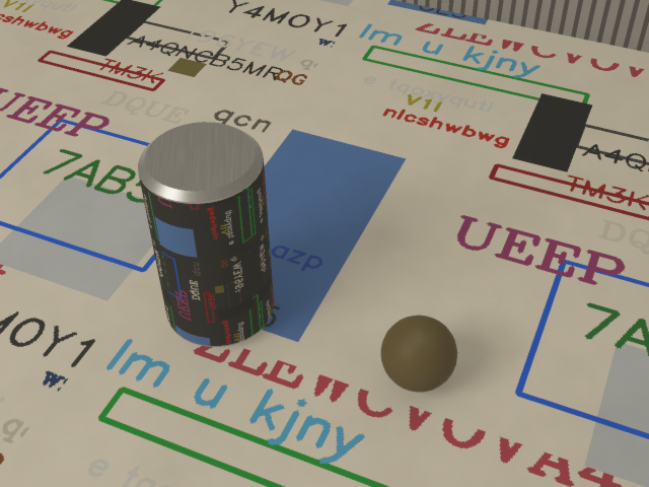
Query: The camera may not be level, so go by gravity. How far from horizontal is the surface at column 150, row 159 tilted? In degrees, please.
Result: about 1 deg
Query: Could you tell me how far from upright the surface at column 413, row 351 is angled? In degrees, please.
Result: about 52 deg
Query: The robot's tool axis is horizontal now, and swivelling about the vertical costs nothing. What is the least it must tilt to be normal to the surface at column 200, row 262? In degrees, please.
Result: about 0 deg
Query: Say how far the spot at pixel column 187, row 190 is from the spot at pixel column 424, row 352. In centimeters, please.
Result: about 15 centimeters
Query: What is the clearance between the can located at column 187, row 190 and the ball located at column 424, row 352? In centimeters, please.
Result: about 7 centimeters
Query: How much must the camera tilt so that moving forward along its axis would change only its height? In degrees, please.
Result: about 46 deg
